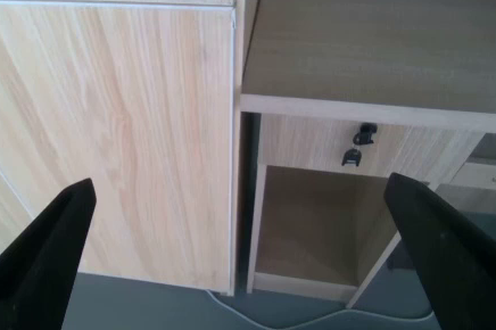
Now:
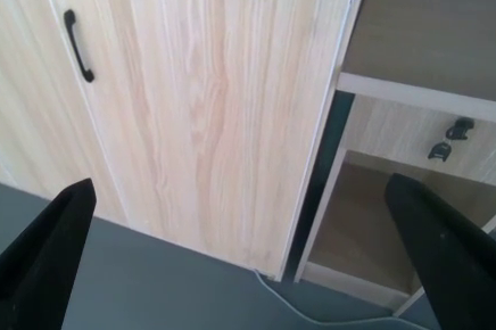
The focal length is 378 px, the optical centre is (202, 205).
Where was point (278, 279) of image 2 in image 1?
[230, 293]
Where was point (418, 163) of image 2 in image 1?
[335, 169]
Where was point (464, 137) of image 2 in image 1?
[370, 141]
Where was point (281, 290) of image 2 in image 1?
[235, 304]
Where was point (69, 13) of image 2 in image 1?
out of view
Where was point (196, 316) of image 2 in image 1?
out of view
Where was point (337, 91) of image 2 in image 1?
[242, 112]
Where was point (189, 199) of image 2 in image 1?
[122, 234]
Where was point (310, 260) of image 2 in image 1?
[257, 270]
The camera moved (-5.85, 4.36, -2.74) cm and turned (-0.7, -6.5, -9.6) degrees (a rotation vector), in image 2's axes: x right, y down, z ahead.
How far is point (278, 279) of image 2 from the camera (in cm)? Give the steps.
Match in image 1: (230, 293)
Lens distortion: small
Corrected for the turn = (230, 293) rotated by (0.7, 6.5, 9.6) degrees = (258, 296)
Shift in x = 258 − 278 = -20 px
Pixels from centre = 258 − 202 = 56 px
Depth = (focal length × move right − pixels from centre × move ahead) ÷ shift = (378 × (-5.85) − 56 × (-2.74)) ÷ (-20) = (-2211.3 − (-153.44)) ÷ (-20) = -2057.86 ÷ (-20) = 102.9 cm
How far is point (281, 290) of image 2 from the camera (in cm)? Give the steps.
Match in image 1: (235, 304)
Lens distortion: small
Corrected for the turn = (235, 304) rotated by (0.7, 6.5, 9.6) degrees = (262, 308)
Shift in x = 262 − 281 = -19 px
Pixels from centre = 262 − 202 = 60 px
Depth = (focal length × move right − pixels from centre × move ahead) ÷ shift = (378 × (-5.85) − 60 × (-2.74)) ÷ (-19) = (-2211.3 − (-164.4)) ÷ (-19) = -2046.9 ÷ (-19) = 107.7 cm
